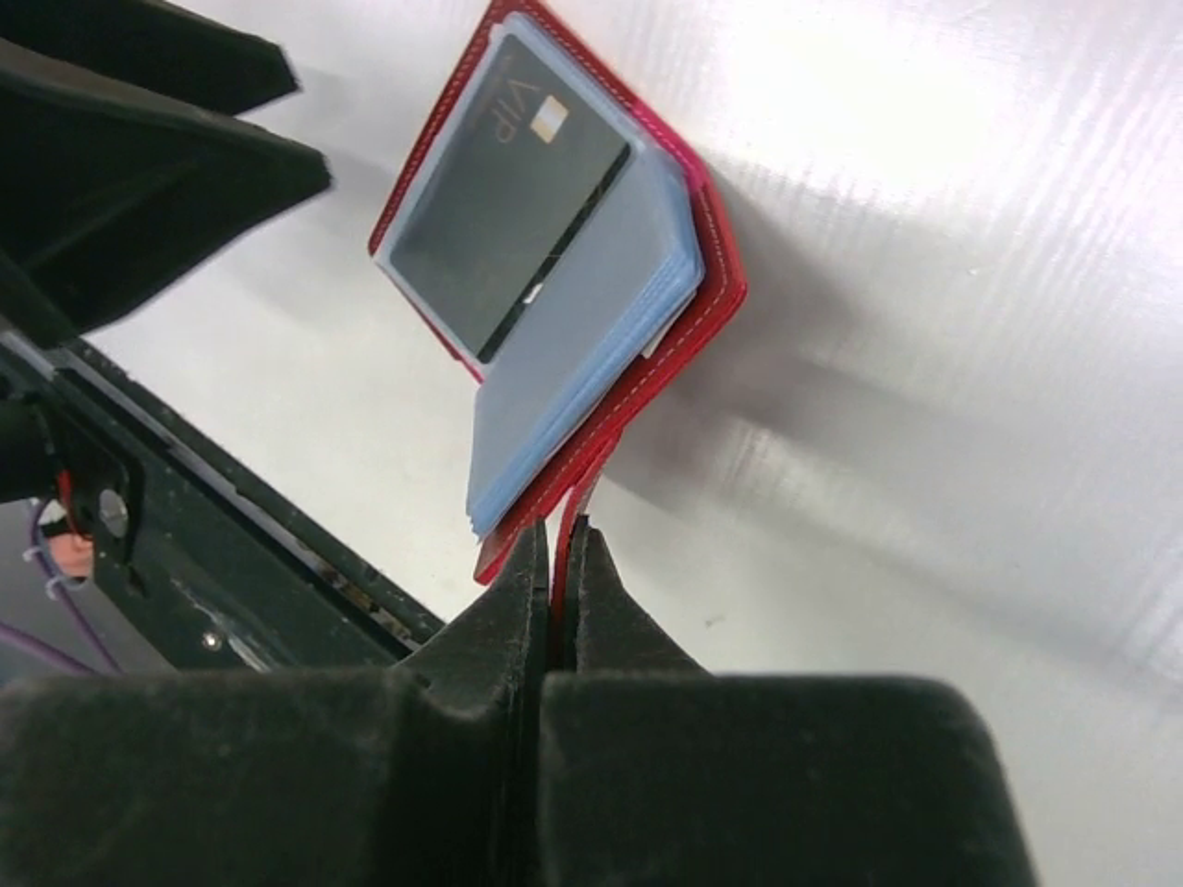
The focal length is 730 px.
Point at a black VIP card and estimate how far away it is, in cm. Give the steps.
Position in the image: (524, 174)
Endpoints: (425, 300), (572, 91)
Span in pixels = √((572 − 425)² + (300 − 91)²) = 256 px
True span ≈ 8.2 cm
Distance from the camera = focal length × true span ÷ span in pixels = 730 × 8.2 ÷ 256 = 23.4 cm
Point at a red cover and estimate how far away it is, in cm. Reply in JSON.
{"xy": [581, 457], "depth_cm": 16.5}
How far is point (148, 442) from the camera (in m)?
0.395
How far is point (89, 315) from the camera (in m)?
0.181
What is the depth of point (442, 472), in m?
0.271
